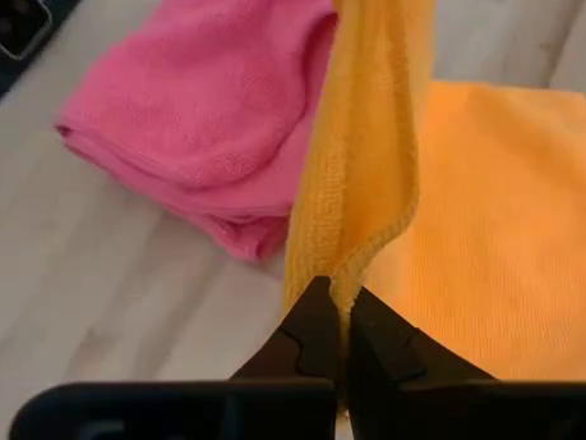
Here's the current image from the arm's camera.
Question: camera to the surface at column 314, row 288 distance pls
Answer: 9.6 centimeters

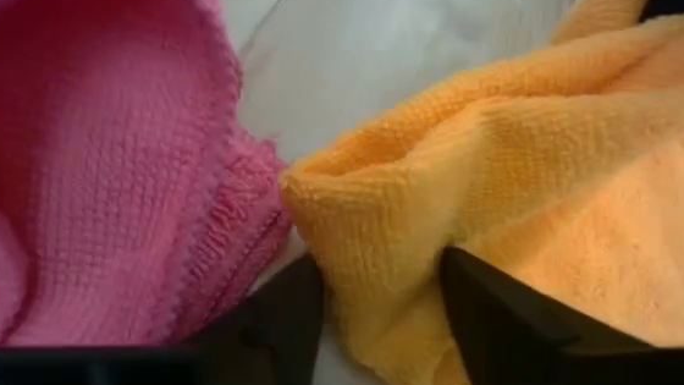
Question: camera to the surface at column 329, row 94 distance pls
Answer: 14.6 centimeters

